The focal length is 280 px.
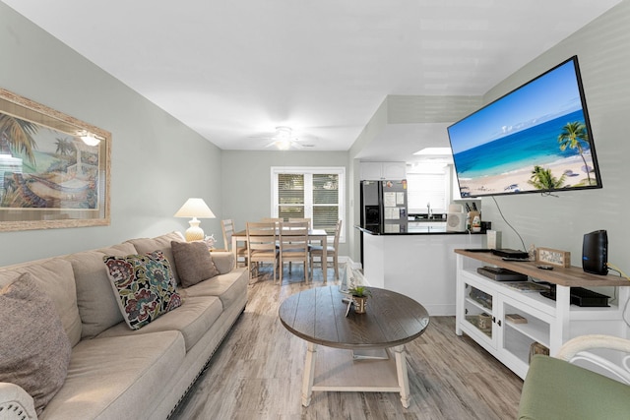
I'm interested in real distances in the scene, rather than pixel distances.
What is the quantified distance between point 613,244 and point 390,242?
177 cm

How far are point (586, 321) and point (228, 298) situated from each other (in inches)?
97.9

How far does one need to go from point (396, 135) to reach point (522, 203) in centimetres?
155

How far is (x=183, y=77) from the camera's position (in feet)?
8.57

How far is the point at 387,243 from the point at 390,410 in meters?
1.75

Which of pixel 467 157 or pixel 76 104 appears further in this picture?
pixel 467 157

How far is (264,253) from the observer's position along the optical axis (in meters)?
4.44

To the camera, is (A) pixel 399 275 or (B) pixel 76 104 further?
(A) pixel 399 275

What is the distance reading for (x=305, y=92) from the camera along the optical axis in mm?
2947

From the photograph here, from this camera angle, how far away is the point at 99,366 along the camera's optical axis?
52.1 inches

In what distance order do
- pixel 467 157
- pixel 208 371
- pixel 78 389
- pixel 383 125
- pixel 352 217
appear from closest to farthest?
pixel 78 389
pixel 208 371
pixel 467 157
pixel 383 125
pixel 352 217

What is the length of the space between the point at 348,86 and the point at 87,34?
2.09 meters

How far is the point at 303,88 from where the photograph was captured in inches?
111

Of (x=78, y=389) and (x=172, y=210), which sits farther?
(x=172, y=210)

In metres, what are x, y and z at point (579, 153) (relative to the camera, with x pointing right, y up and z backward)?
(1.53, 0.32, -1.63)

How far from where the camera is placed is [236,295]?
9.05 ft

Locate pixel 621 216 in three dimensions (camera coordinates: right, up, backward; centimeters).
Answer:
(181, -4, -167)

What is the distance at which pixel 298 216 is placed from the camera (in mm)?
6223

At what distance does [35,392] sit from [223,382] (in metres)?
1.13

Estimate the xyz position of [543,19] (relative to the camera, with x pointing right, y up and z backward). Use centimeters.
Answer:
(146, 122, -180)

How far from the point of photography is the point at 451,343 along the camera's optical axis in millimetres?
2520

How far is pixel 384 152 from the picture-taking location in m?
4.70

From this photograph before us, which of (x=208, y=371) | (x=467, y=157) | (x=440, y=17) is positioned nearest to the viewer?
(x=440, y=17)
